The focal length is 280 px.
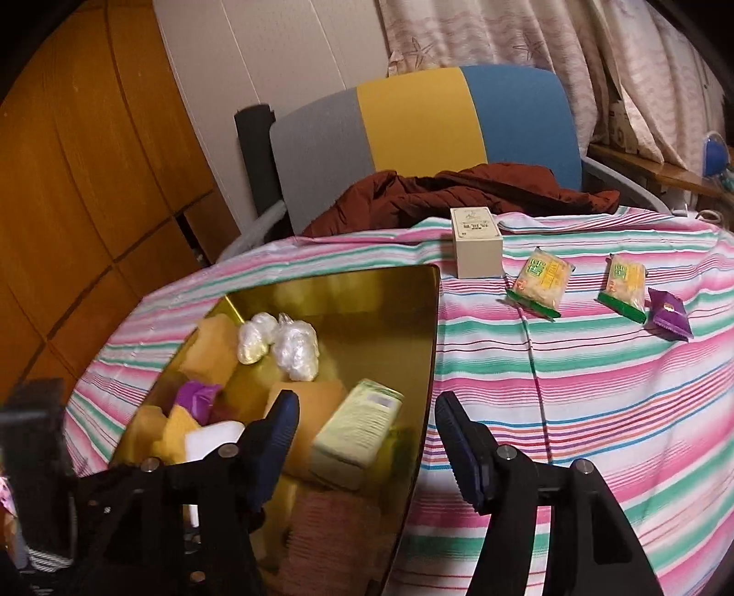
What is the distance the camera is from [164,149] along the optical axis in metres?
0.862

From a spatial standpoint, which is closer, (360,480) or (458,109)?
(360,480)

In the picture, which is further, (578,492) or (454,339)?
(454,339)

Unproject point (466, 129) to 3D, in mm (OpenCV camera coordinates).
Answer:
(324, -613, 713)

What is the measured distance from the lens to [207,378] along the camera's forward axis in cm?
25.7

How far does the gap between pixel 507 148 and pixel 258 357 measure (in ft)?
3.061

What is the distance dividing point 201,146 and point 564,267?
1.612 m

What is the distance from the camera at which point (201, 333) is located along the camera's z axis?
292 mm

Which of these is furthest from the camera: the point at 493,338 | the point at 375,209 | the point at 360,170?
the point at 360,170

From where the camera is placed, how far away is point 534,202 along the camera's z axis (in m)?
0.425

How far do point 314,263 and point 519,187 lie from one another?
40.7 cm

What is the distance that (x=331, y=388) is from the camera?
19.8 cm

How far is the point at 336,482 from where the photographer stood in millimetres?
144

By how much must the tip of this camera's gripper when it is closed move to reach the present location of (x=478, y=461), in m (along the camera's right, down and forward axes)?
(0.032, 0.005, -0.057)

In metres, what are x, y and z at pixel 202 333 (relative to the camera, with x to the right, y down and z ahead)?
(-0.189, 0.013, 0.292)

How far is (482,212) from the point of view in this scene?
12.24 inches

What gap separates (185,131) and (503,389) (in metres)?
1.611

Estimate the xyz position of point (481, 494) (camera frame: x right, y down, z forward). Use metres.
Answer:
(0.033, 0.049, 0.064)

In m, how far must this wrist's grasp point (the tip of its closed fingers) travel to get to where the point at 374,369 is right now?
0.112

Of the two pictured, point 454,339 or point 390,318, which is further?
point 390,318

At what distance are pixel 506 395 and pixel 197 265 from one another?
1318mm

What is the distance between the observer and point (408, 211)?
515mm

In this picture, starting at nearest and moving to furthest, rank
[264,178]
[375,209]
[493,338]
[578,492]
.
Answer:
[578,492] < [493,338] < [375,209] < [264,178]

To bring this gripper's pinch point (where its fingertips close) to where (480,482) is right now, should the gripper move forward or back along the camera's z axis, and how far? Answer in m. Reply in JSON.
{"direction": "back", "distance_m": 0.063}

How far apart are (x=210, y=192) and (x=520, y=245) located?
1434mm

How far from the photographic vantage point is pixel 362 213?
1.786 feet

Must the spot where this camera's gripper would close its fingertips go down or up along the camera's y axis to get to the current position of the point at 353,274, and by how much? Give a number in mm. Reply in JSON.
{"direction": "up", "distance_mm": 82}
